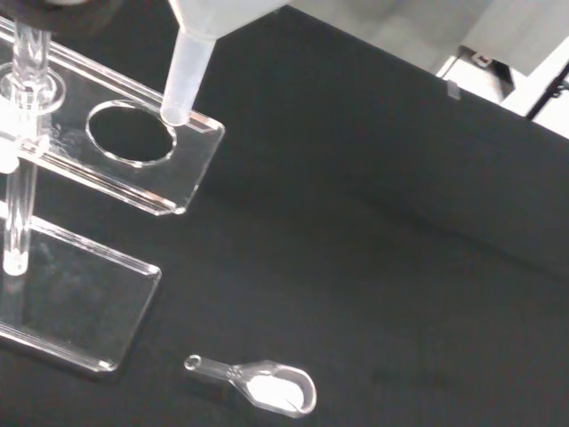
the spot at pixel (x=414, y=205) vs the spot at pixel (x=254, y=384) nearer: the spot at pixel (x=254, y=384)
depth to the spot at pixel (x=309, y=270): 531 millimeters
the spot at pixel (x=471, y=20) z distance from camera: 1278 millimeters
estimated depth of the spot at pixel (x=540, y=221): 748 millimeters
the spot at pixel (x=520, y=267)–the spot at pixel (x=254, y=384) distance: 402 millimeters
